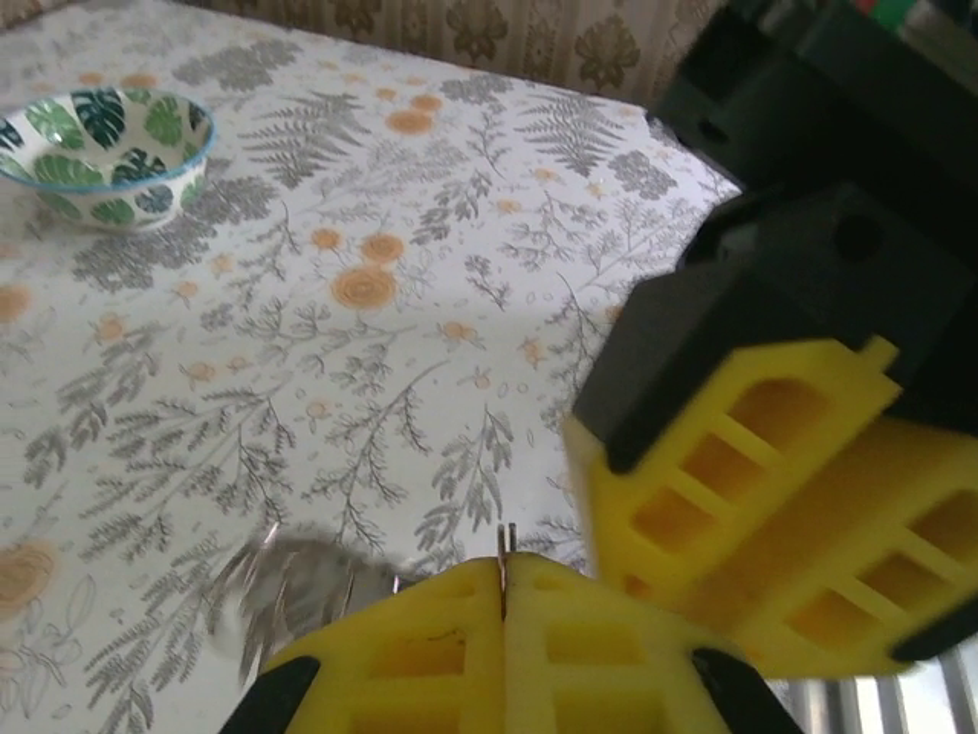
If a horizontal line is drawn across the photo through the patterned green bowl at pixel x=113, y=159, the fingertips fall below it.
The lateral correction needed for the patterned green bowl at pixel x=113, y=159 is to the left.
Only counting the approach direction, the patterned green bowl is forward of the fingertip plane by 14.0 inches.
